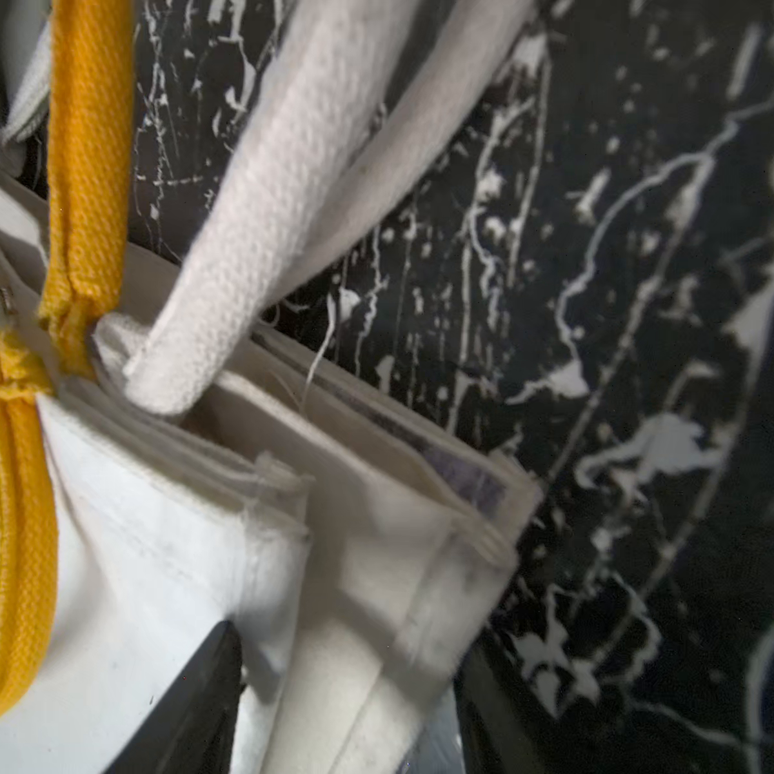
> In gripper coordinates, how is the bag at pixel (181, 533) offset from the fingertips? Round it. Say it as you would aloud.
left: three centimetres, then up: two centimetres, then forward: zero centimetres
